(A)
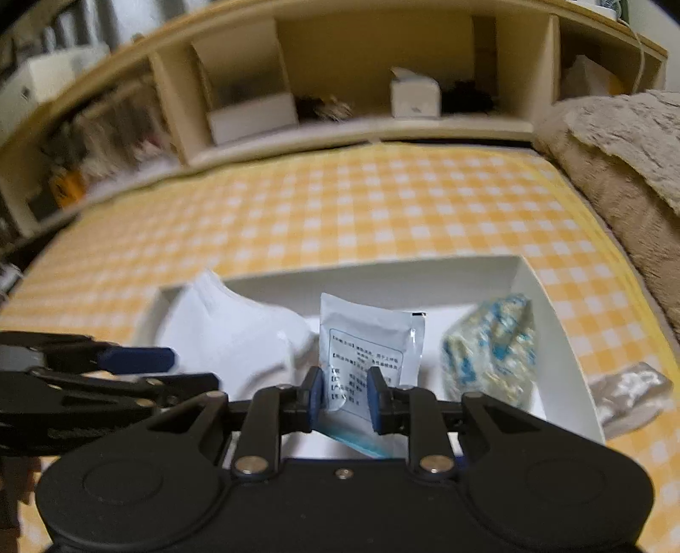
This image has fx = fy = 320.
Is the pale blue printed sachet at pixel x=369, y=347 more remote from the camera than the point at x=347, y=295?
No.
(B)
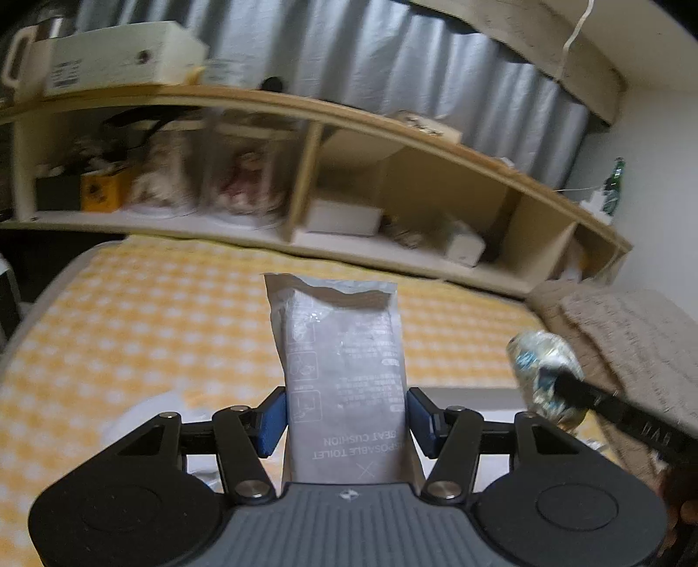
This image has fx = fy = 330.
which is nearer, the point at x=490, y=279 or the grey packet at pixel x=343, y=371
It looks like the grey packet at pixel x=343, y=371 is nearer.
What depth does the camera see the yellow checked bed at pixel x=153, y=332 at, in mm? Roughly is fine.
Roughly 386 mm from the viewpoint.
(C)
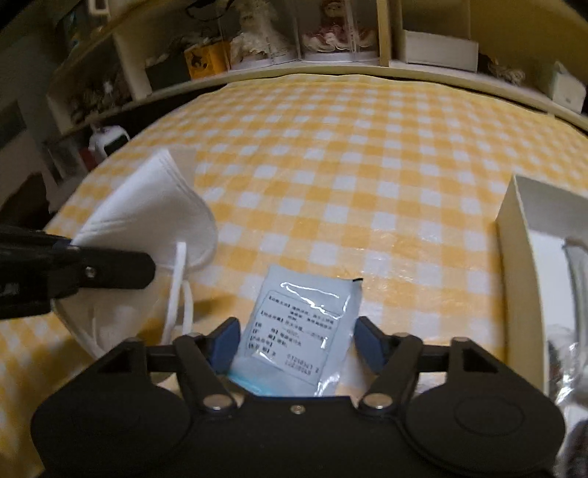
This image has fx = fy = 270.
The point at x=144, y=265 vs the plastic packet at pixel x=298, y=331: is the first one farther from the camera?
No.
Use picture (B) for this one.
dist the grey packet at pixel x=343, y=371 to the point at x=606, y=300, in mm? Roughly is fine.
Estimated: 764 mm.
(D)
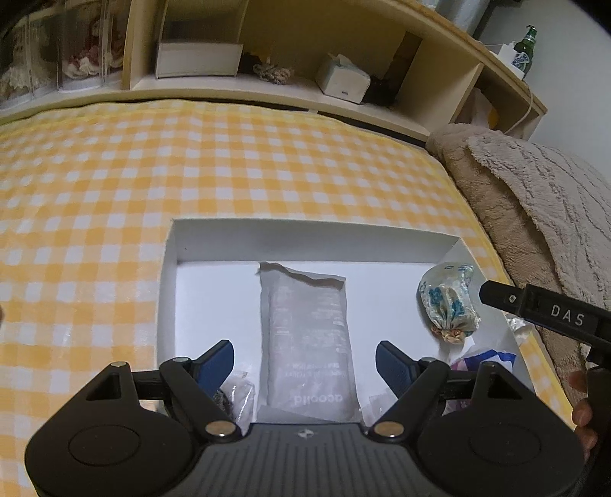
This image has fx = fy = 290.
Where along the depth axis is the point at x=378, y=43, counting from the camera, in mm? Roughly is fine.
Estimated at 562 mm.
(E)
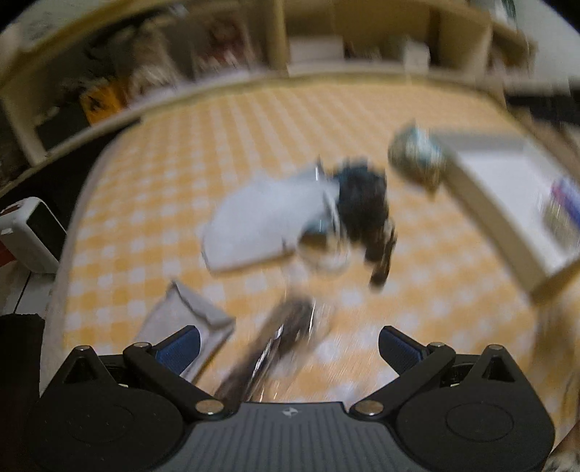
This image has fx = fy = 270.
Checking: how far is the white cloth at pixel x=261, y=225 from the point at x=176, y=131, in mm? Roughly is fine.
Best guess: 345 mm.
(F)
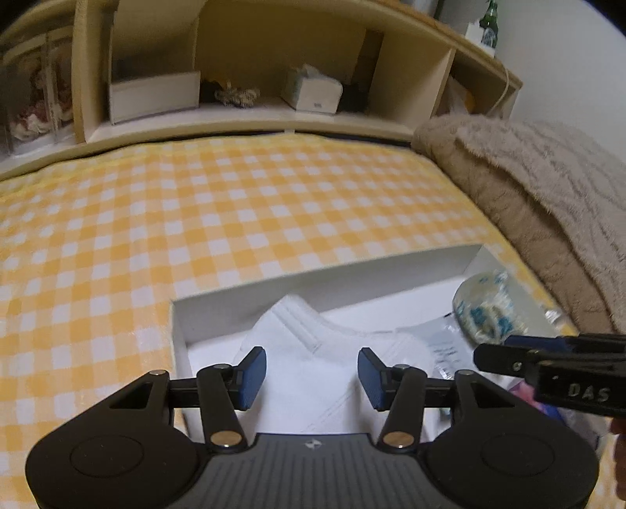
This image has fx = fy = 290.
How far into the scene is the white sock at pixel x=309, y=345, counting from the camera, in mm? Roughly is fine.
Somewhere near 195 mm.
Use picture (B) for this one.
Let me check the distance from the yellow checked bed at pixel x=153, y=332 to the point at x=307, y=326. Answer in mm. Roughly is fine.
Best guess: 345 mm.
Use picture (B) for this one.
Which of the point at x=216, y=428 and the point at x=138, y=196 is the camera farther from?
The farther one is the point at x=138, y=196.
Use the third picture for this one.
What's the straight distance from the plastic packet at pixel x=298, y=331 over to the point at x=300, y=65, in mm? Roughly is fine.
About 549 mm apart.
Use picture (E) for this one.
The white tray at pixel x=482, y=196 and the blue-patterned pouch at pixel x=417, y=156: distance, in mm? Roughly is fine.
It's about 106 mm.
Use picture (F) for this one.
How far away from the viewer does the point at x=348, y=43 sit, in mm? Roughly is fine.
Depth: 563 mm.
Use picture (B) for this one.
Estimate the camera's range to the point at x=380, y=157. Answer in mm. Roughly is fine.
Maybe 683 mm.
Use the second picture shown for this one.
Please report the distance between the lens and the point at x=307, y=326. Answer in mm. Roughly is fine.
It's 144 mm away.
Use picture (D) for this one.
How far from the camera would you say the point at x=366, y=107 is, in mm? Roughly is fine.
Estimated at 562 mm.
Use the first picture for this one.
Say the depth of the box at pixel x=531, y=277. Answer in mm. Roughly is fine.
That's 208 mm.
